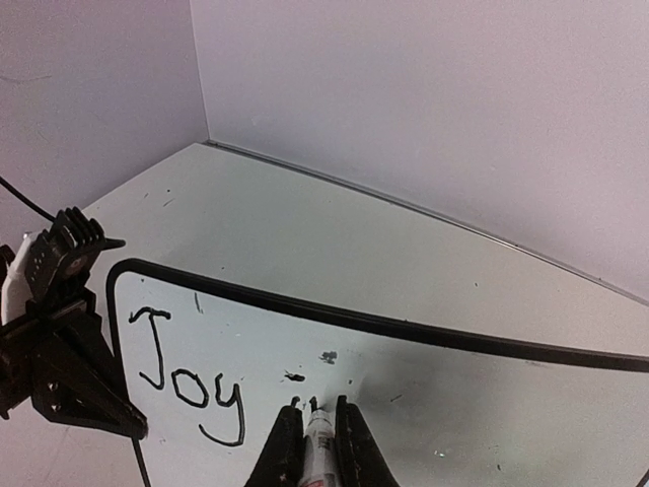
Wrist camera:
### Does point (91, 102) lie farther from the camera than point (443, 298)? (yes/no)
yes

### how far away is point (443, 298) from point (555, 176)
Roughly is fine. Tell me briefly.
roughly 24 cm

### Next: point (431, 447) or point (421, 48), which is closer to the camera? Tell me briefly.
Point (431, 447).

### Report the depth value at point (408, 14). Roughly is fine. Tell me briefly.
39 cm.

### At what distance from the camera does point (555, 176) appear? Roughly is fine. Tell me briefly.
Roughly 40 cm from the viewpoint.

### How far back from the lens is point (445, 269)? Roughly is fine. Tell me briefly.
Roughly 43 cm.

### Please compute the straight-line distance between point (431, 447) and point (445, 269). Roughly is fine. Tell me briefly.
I'd say 33 cm.

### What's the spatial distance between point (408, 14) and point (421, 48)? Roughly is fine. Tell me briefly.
Somewhere around 5 cm.

